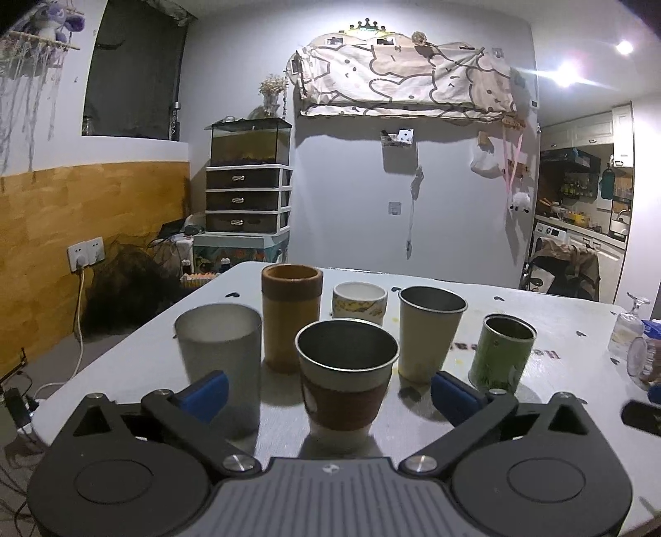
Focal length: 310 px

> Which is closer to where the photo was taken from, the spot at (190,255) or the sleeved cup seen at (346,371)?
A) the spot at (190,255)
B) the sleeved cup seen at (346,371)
B)
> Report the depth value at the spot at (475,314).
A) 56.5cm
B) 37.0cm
A)
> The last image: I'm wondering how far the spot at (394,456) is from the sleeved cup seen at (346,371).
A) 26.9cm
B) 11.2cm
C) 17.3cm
B)
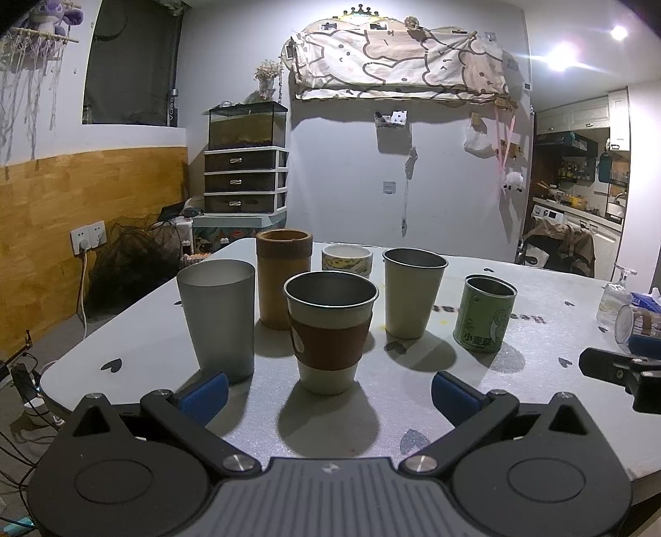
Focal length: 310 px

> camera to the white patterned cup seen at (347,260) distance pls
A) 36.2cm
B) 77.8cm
A)
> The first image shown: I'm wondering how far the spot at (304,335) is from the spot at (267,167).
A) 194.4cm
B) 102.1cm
B)
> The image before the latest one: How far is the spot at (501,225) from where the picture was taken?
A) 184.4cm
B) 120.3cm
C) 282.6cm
B)
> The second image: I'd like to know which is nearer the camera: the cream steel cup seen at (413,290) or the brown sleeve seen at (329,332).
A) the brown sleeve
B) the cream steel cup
A)
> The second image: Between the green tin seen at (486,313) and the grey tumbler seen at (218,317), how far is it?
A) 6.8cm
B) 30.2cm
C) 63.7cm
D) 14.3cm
B)
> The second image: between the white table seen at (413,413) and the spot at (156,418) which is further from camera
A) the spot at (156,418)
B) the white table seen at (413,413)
B)
